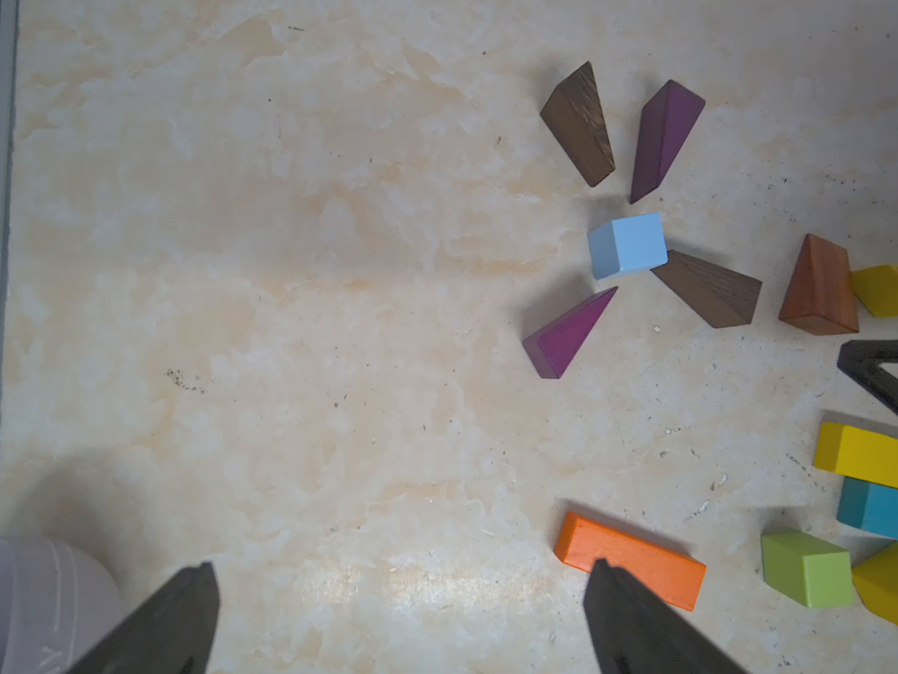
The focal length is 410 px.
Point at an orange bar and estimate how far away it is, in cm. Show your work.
Pixel: (666, 571)
Endpoints: (560, 534), (700, 589)
Size in pixels = √((700 − 560)² + (589 − 534)²) = 150 px
Real size ≈ 9.0 cm
Depth = focal length × real size / size in pixels = 410 × 9.0 / 150 = 24.6 cm
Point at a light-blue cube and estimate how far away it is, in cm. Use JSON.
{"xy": [629, 249], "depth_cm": 24.8}
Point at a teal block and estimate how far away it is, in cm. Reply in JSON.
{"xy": [880, 509], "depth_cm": 26.1}
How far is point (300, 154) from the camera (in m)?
0.27
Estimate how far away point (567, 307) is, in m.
0.28
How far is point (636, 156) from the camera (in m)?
0.28
